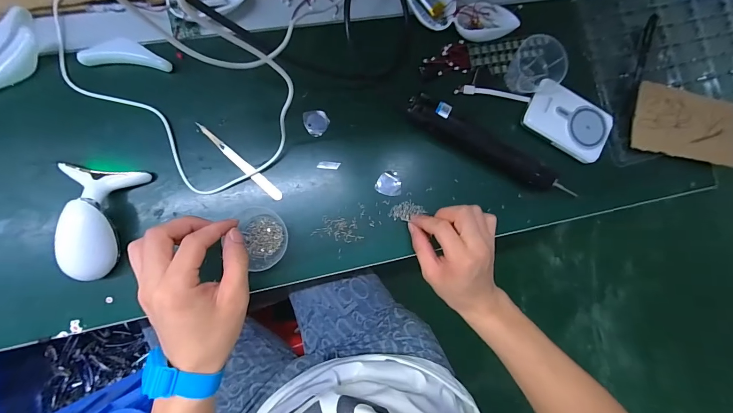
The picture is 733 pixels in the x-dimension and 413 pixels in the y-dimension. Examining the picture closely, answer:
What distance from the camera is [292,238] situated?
395 millimetres

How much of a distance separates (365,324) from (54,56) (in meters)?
0.51

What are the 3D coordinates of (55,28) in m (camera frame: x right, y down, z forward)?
(-0.338, -0.193, 0.367)

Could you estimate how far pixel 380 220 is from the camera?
1.344 ft

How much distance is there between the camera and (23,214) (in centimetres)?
35.7

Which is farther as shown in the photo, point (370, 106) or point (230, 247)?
point (370, 106)

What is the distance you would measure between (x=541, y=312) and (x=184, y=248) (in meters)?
1.32

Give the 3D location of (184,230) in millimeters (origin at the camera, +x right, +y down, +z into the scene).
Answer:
(-160, 21, 298)

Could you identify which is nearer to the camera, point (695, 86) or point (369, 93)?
point (369, 93)

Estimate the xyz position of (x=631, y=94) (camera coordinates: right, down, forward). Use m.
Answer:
(0.366, -0.155, 0.466)

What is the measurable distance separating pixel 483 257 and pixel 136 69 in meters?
0.44

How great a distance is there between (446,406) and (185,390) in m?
0.33

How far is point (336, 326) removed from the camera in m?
0.53

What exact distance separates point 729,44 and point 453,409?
663 mm

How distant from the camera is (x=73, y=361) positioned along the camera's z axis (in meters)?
0.81

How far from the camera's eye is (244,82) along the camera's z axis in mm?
412

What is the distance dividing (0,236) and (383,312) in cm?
47.1

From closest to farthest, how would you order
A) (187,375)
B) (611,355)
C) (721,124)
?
(187,375)
(721,124)
(611,355)

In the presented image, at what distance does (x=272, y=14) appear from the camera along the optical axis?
39.9cm

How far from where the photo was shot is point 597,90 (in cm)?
46.5

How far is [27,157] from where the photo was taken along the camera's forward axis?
35.6 cm

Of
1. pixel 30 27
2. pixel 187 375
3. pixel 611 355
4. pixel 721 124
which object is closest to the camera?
pixel 187 375

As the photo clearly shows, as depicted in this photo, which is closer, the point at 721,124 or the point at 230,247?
the point at 230,247
